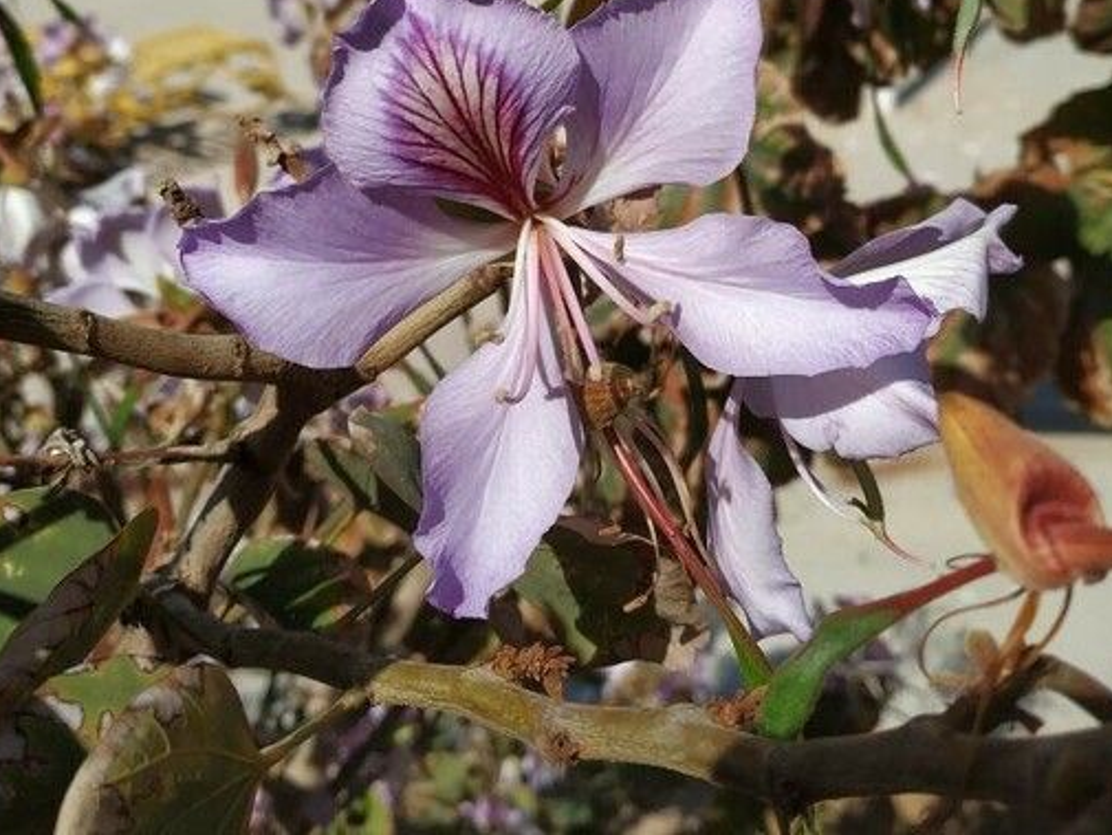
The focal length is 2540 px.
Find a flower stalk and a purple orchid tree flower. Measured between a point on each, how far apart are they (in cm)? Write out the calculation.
Flower stalk: pixel (690, 560), depth ~ 35.1 cm
Purple orchid tree flower: pixel (531, 186), depth ~ 35.2 cm
Gap in the image plane ~ 5.6 cm
Depth gap = 35.2 - 35.1 = 0.1 cm
Distance = sqrt(gap in the image plane**2 + depth gap**2) = sqrt(5.6**2 + 0.1**2) = 5.6 cm
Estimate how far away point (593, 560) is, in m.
0.364
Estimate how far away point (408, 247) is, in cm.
34.9
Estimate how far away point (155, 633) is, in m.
0.357
